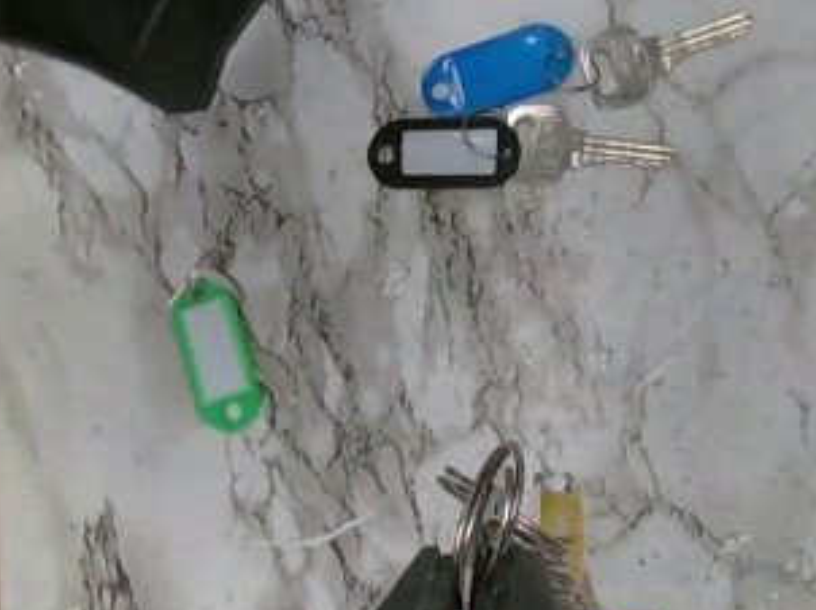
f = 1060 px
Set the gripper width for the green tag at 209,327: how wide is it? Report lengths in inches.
0.9 in
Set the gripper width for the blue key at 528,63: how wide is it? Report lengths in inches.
0.8 in
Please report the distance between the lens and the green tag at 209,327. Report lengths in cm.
33.4 cm
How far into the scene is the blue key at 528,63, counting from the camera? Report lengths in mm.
325 mm
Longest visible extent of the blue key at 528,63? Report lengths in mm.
49 mm
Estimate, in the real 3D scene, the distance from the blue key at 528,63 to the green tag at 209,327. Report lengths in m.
0.129 m
